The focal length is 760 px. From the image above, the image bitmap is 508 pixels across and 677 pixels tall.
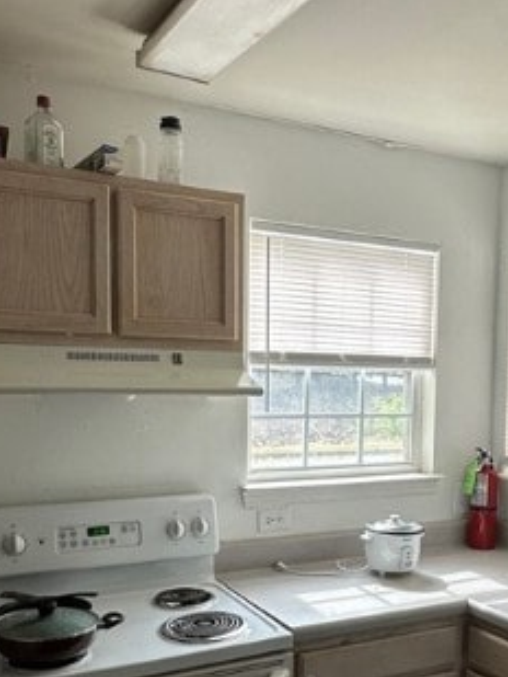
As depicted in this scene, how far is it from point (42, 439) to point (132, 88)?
3.69ft

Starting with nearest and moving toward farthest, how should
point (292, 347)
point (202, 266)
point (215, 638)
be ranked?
point (215, 638)
point (202, 266)
point (292, 347)

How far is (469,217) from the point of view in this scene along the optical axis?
313cm

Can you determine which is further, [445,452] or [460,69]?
[445,452]

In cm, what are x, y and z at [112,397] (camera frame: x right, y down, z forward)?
(-44, 20, 252)

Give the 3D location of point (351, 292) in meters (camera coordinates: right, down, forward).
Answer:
(0.38, -0.16, 2.90)

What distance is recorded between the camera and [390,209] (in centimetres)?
297

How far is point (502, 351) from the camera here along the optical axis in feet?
10.2

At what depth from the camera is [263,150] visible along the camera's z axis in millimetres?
2772

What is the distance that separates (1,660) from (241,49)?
5.23 feet

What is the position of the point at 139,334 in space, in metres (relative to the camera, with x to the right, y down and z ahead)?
(-0.31, 0.00, 2.22)

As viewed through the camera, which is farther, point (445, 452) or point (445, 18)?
point (445, 452)

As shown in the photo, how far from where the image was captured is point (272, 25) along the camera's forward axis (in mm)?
1890

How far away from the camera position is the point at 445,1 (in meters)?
1.84

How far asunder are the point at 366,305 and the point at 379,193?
1.38 ft

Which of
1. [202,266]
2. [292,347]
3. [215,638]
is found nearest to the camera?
[215,638]

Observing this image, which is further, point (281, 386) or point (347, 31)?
point (281, 386)

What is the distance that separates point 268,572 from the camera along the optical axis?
2605mm

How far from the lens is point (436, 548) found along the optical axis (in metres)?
2.94

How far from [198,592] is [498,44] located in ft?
5.76

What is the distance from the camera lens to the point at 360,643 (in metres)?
2.07

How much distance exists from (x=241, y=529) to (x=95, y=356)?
2.86ft

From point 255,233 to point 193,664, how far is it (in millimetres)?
1487
